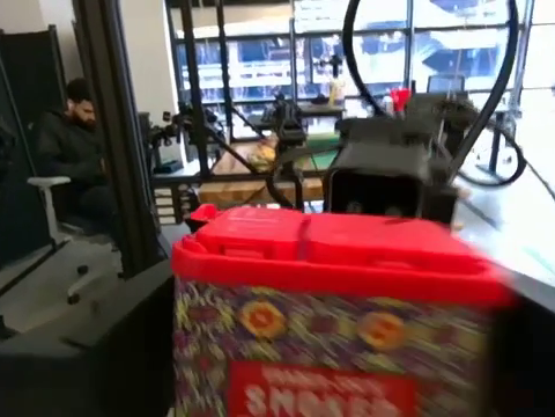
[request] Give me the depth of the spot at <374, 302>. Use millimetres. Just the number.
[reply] 70
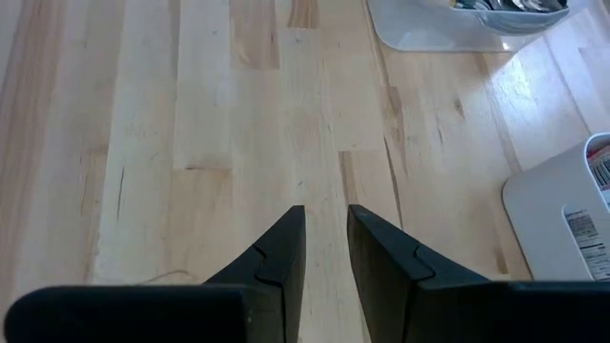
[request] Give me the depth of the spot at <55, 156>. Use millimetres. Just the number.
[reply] 221
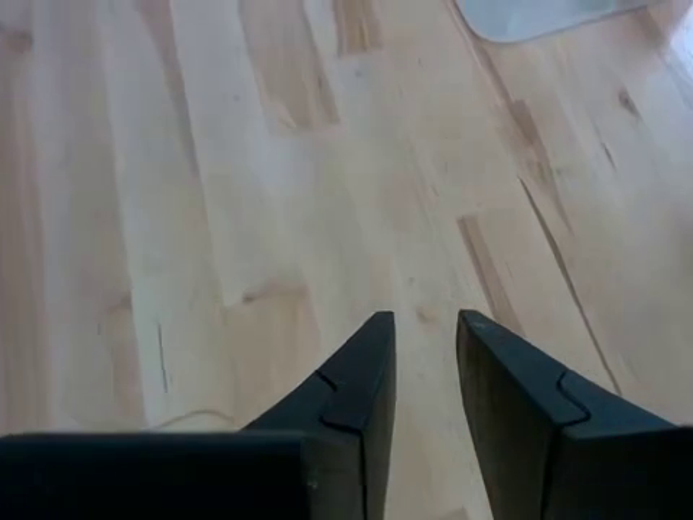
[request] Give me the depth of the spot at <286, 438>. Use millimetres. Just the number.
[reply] 36
